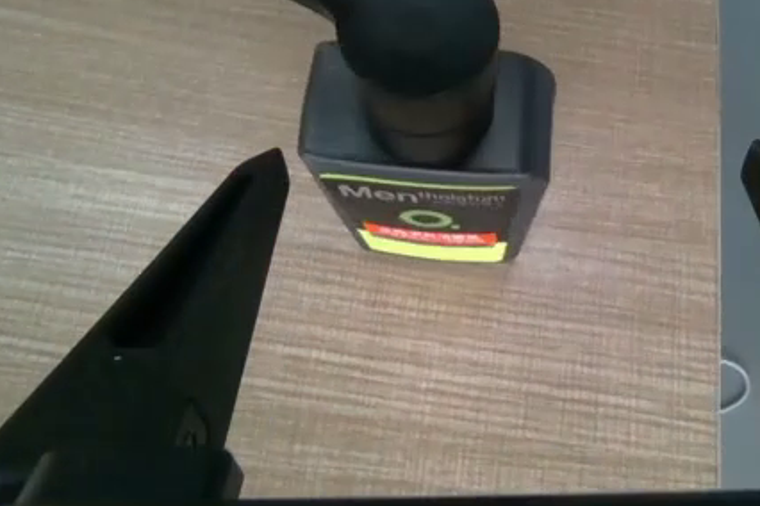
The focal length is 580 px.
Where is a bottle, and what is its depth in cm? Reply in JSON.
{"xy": [427, 106], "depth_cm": 11.6}
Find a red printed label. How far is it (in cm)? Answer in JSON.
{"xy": [459, 239], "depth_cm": 19.9}
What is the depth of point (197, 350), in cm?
8.0
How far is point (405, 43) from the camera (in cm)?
11.4
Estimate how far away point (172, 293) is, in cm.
8.3
